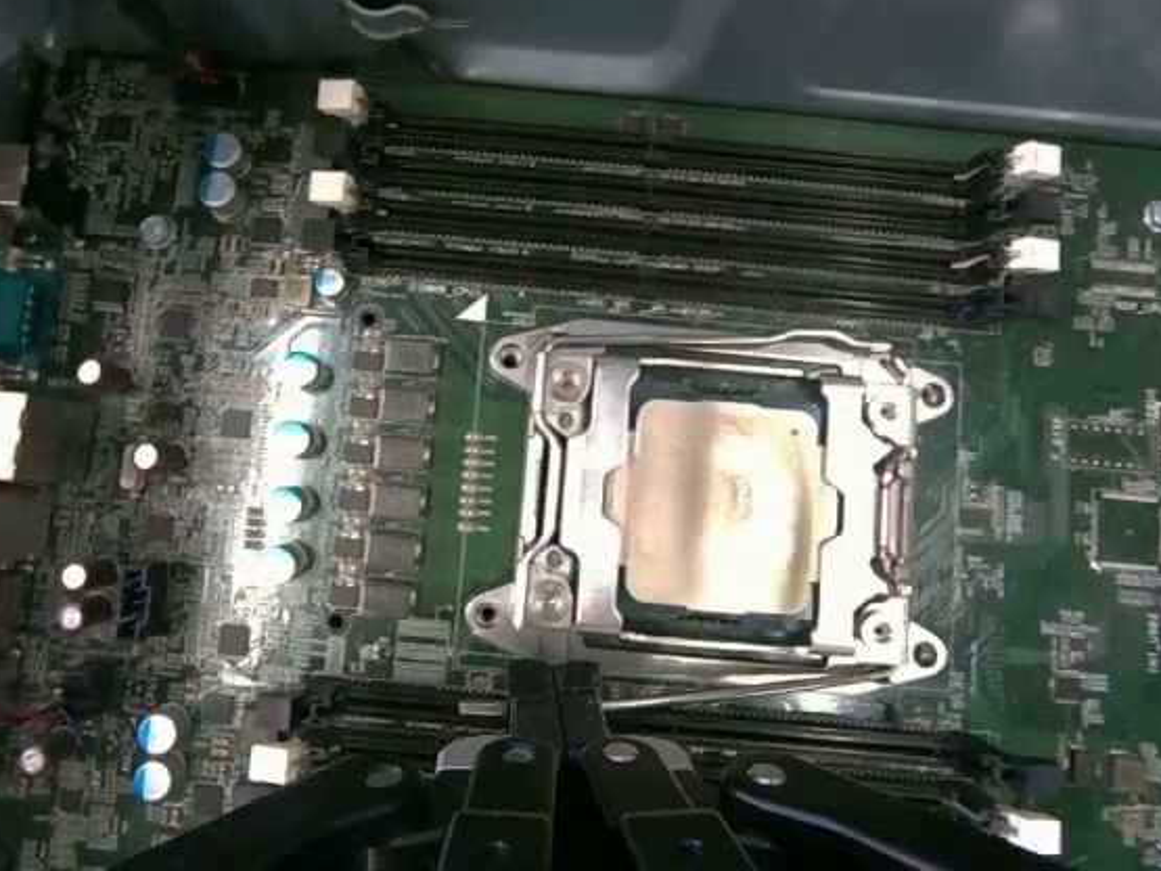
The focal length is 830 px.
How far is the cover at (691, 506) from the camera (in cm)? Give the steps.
Actual size ≈ 8.2 cm
Endpoints: (524, 500), (911, 516)
Apparent size = sqrt((911 - 524)^2 + (516 - 500)^2) = 387 px
Distance = focal length * actual size / apparent size = 830 * 8.2 / 387 = 17.6 cm
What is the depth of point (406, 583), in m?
0.176
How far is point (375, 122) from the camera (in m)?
0.179
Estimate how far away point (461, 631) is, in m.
0.177
